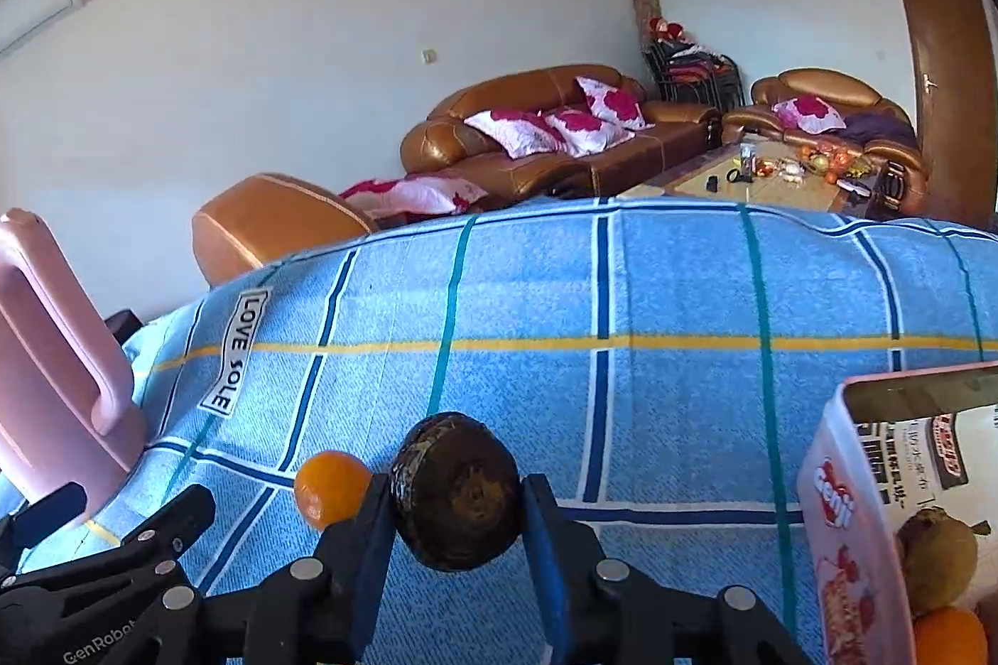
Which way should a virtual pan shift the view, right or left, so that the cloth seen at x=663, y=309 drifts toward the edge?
left
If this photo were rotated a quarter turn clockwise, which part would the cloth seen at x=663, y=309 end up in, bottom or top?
bottom
